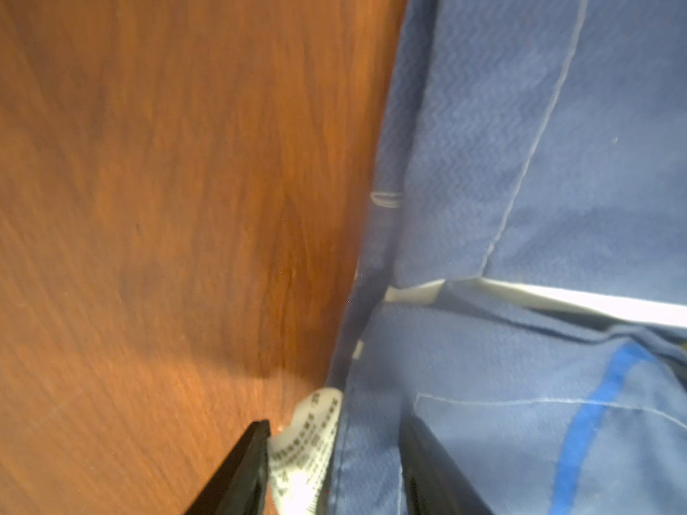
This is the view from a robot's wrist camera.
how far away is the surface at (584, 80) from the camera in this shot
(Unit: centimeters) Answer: about 6.2 cm
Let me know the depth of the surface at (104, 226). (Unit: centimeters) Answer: about 8.4 cm
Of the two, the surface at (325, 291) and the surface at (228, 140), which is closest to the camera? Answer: the surface at (228, 140)
